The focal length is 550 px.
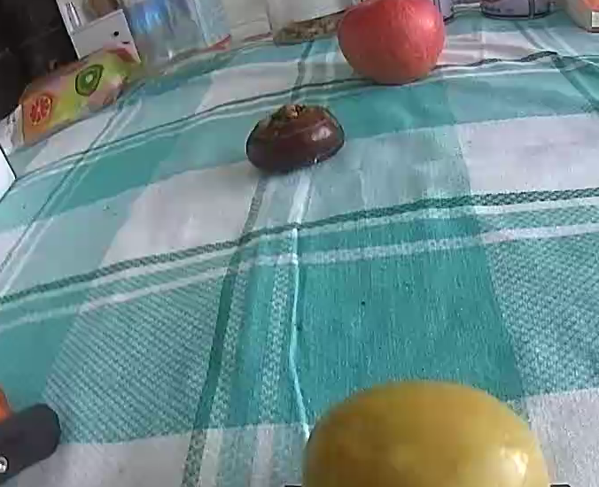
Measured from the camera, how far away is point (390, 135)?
0.915ft

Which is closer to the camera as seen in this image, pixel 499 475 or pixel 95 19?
pixel 499 475

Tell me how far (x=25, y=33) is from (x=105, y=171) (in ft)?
10.42

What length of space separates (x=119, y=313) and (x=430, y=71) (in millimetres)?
245

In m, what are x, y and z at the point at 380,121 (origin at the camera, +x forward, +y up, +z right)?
(0.296, 0.068, 0.042)

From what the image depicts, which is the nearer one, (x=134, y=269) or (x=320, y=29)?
(x=134, y=269)

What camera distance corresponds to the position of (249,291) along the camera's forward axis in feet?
0.67

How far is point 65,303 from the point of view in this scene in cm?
24.6

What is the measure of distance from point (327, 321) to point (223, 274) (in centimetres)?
5.5

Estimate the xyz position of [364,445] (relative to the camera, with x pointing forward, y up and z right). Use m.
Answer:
(0.092, -0.036, 0.011)

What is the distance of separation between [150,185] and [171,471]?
201 mm

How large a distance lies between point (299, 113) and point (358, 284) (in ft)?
0.38

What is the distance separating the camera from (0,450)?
0.475 ft

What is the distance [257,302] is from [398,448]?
11.4 centimetres

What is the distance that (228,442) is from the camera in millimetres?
153

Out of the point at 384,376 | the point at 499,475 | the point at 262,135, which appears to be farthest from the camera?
the point at 262,135

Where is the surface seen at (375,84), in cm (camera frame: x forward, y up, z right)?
(34.7, 10.6, 4.5)

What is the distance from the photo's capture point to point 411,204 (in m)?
0.22

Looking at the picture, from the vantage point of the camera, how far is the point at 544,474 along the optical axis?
8.9 centimetres

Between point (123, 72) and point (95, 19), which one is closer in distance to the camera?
point (123, 72)

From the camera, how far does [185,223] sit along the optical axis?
0.872 feet

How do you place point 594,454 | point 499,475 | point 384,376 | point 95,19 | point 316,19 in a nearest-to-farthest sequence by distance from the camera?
point 499,475 → point 594,454 → point 384,376 → point 316,19 → point 95,19

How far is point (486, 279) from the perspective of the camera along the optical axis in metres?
0.18
